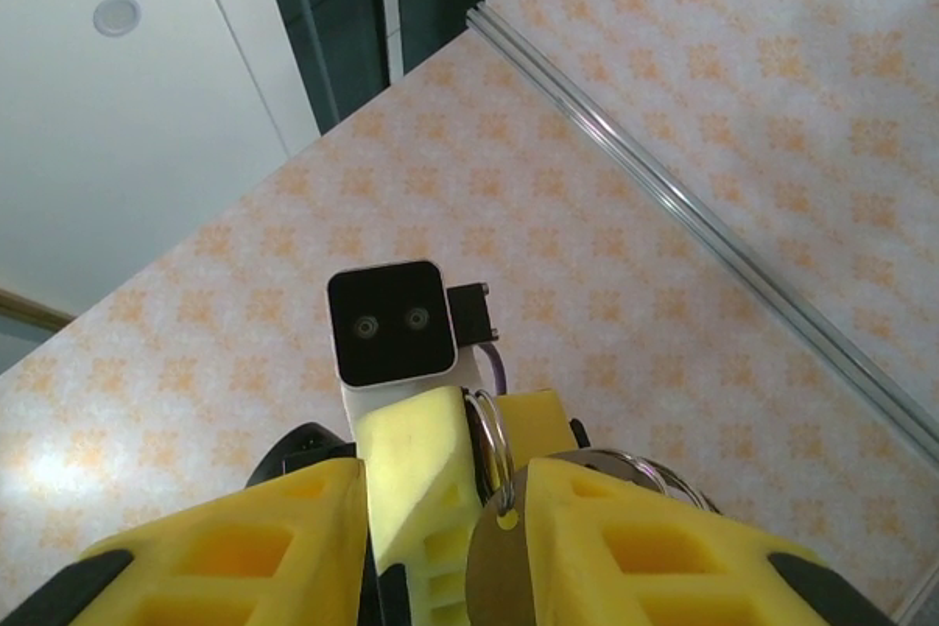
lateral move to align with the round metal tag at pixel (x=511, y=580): right 1.3 cm
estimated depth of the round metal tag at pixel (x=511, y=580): 12.2 cm
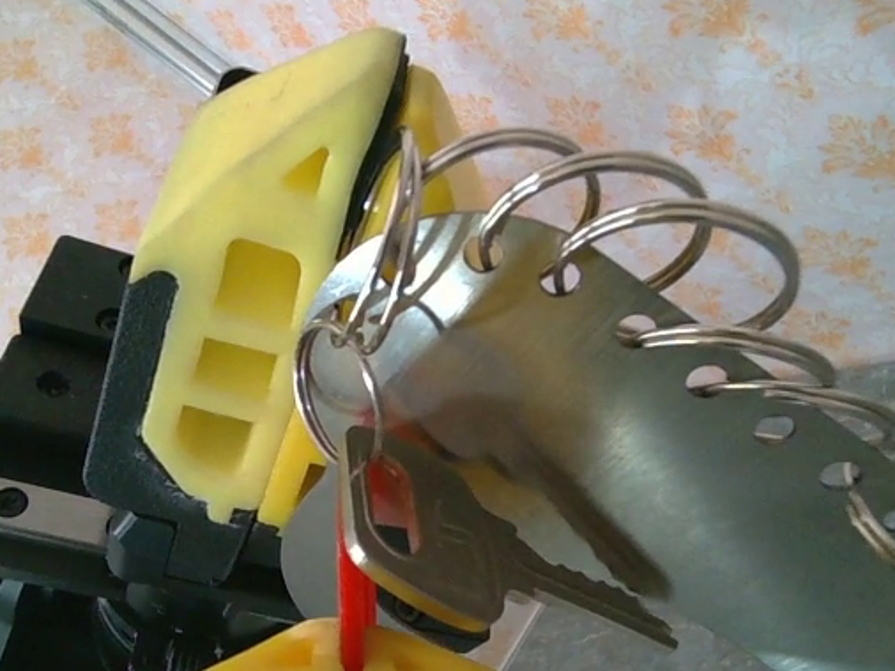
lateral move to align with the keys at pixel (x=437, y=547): right 0.8 cm
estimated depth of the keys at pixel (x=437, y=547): 8.1 cm
